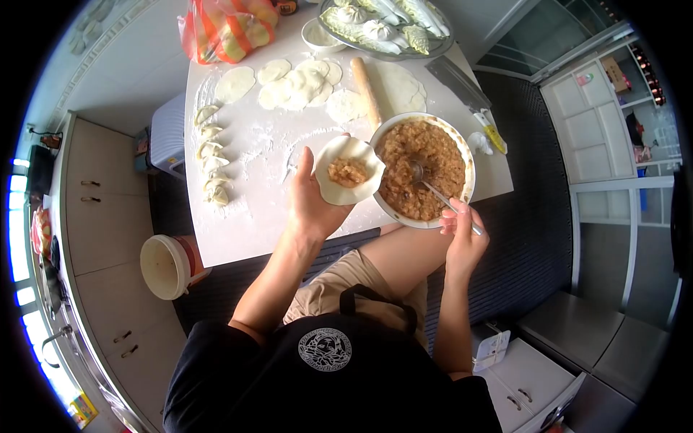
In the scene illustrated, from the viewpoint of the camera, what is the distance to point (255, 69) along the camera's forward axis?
0.421 m

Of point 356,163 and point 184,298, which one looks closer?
point 356,163

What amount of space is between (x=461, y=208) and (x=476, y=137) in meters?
0.254

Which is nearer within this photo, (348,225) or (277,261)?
(277,261)

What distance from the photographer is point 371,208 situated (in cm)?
44.9

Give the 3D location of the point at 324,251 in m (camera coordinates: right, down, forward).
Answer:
(-0.125, 0.150, 1.083)

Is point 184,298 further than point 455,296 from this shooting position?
Yes

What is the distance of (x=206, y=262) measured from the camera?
1.398 ft

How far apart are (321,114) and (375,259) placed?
0.333 metres

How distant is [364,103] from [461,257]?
1.205 feet

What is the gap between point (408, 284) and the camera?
0.462 m

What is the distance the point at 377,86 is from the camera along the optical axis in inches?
17.37

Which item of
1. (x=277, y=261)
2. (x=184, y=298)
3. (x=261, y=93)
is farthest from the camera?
(x=184, y=298)

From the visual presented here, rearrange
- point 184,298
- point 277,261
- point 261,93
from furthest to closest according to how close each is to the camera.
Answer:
point 184,298 > point 261,93 > point 277,261

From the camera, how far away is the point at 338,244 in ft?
3.588

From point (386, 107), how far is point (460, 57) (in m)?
0.315

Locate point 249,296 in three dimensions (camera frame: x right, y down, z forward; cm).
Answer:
(-15.6, 11.9, 30.7)

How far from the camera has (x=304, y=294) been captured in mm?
458

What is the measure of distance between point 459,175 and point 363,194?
0.736 ft

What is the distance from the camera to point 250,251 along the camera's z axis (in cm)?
43.5

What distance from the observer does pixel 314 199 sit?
28.8 cm

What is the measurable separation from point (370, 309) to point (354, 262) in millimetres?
116

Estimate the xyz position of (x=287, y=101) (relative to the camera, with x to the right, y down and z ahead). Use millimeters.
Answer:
(-140, -266, 429)
